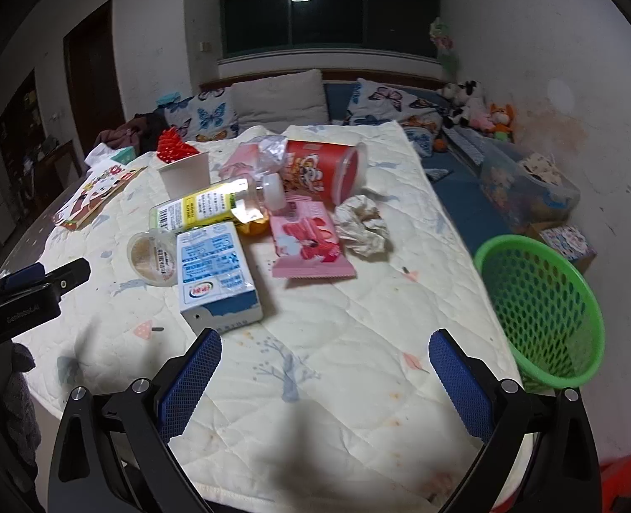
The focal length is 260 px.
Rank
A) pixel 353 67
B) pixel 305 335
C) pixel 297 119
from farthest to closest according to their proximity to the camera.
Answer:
pixel 353 67, pixel 297 119, pixel 305 335

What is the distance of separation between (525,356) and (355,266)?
451 millimetres

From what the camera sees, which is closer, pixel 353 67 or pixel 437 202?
pixel 437 202

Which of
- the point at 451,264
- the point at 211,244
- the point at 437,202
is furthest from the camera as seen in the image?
the point at 437,202

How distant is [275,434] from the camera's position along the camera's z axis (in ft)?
0.474

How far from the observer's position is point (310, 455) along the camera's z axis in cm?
13.3

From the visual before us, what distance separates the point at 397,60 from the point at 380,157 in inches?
80.75

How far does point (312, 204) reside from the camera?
0.299 metres

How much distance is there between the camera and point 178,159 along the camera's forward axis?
0.908 feet

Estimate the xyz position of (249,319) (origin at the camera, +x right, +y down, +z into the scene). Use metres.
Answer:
(-0.056, 0.054, 0.211)

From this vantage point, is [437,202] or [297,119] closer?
[437,202]

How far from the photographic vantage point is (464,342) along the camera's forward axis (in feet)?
0.616

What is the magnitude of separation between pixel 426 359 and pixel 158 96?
2365 mm

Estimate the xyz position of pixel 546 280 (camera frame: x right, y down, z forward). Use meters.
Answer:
(0.416, 0.043, 0.324)

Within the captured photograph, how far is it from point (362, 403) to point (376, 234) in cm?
15.9

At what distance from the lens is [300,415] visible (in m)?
0.156

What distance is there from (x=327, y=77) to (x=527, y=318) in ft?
6.213

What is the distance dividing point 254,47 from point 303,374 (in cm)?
270.4

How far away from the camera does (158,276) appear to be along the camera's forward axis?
240 mm

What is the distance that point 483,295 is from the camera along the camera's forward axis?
220mm

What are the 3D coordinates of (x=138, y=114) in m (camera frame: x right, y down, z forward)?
(-1.479, -1.166, 1.506)

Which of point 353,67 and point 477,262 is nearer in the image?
point 477,262

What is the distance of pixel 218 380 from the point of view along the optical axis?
6.87 inches
